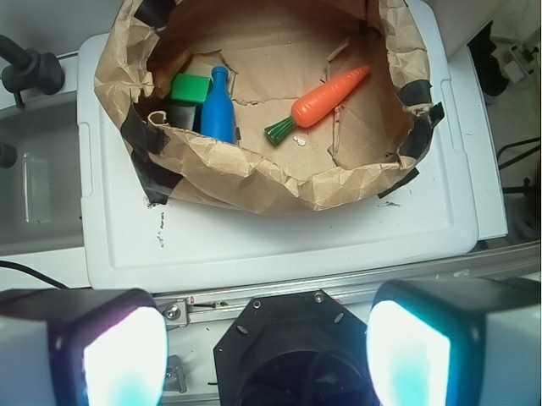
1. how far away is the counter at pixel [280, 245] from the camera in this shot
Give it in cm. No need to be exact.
around 29 cm
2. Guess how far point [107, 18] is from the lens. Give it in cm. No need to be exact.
around 30 cm
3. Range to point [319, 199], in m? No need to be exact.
around 0.19 m
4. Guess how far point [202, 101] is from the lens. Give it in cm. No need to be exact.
around 28 cm
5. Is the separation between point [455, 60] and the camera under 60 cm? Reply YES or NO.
YES
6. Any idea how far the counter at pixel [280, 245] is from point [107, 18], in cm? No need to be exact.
around 32 cm
